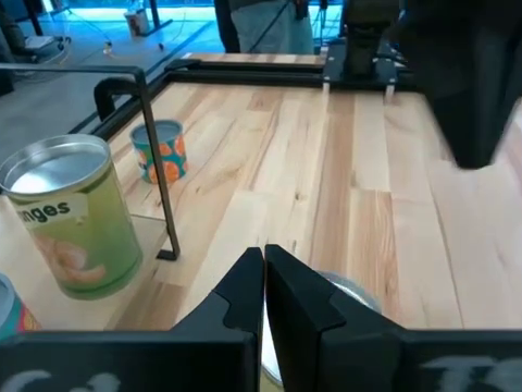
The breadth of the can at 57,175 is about 6.0 centimetres.
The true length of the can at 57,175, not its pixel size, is 11.5 centimetres.
